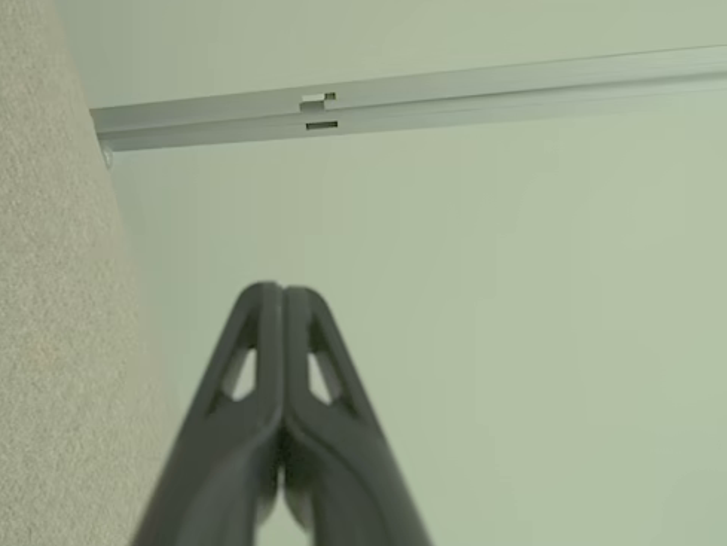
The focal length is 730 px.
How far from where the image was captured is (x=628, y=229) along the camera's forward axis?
854 mm

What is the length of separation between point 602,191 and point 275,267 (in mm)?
370

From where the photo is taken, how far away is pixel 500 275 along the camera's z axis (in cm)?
89.0

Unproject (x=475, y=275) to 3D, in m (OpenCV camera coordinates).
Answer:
(0.128, 0.002, 0.888)

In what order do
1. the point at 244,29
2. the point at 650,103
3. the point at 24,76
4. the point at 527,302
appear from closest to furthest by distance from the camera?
the point at 24,76
the point at 244,29
the point at 650,103
the point at 527,302

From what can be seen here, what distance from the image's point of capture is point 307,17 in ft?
2.198

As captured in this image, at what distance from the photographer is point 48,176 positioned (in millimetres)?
297

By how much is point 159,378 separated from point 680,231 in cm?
63.6

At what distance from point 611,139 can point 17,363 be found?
2.193ft

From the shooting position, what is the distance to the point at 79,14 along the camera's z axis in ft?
2.125

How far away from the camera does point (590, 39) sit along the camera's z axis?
2.321 ft

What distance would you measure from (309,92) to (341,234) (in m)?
0.184

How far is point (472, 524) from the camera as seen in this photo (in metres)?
1.198

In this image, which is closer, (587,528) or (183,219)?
(183,219)

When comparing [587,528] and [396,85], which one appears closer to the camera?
[396,85]

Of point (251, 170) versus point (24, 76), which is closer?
point (24, 76)

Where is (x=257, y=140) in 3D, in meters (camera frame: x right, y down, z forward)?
(-0.111, -0.140, 0.750)

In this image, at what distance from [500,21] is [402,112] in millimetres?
122

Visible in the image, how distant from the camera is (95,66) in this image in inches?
26.80

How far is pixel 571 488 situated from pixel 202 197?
0.717 metres

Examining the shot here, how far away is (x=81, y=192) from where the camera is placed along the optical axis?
33.5cm

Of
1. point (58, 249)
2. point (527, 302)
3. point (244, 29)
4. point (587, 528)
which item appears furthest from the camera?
point (587, 528)

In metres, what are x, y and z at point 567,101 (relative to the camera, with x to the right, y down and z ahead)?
(0.196, -0.169, 0.745)
